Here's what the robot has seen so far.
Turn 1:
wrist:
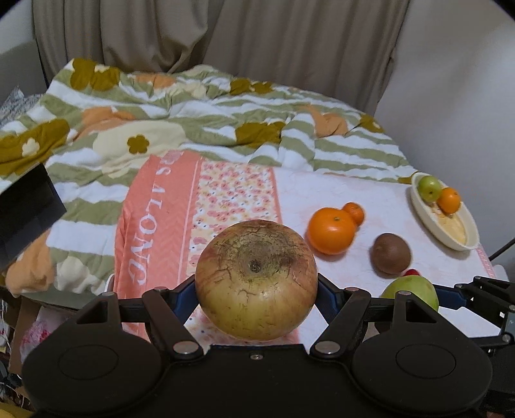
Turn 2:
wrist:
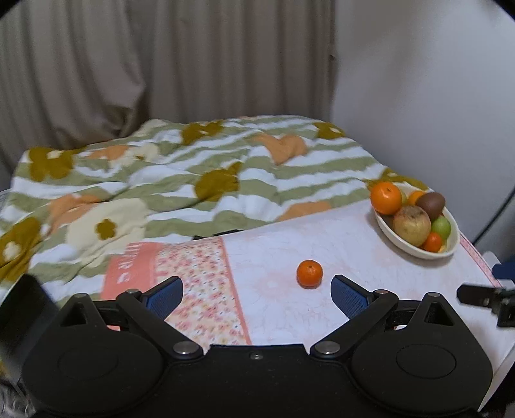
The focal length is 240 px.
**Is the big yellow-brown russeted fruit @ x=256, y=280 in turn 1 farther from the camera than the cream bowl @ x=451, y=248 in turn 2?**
No

